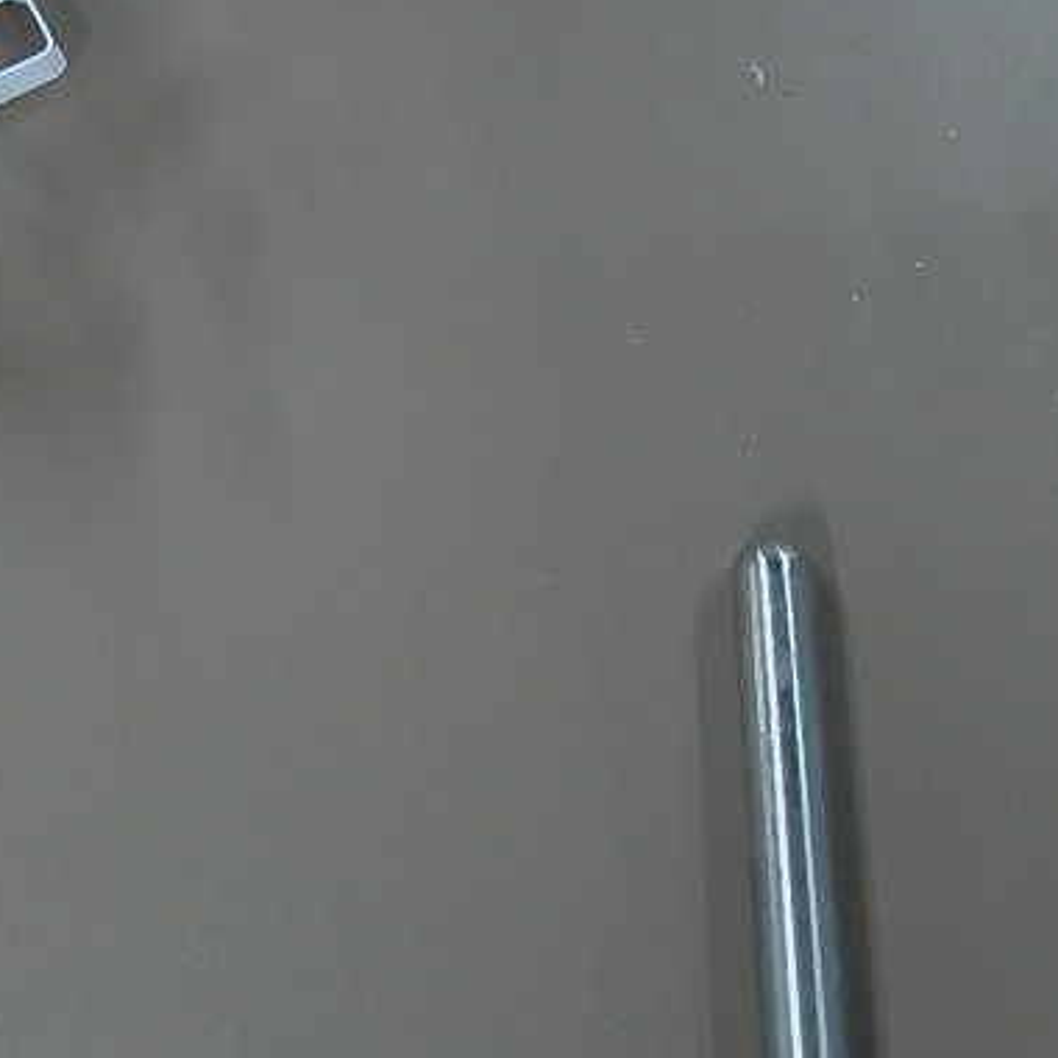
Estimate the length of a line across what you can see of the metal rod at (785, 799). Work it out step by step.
Real span ≈ 2.1 cm
Edges: (749, 802), (824, 797)
Span in the image = √((824 − 749)² + (802 − 797)²) = 75 px
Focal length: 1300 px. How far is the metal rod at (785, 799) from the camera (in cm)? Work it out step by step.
Depth = focal length × real span ÷ span in the image = 1300 × 2.1 ÷ 75 = 36.4 cm
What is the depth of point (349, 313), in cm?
40.7
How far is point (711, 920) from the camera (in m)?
0.374
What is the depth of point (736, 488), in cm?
40.4
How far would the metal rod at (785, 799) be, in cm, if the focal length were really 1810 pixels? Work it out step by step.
Depth = focal length × real span ÷ span in the image = 1810 × 2.1 ÷ 75 = 50.7 cm
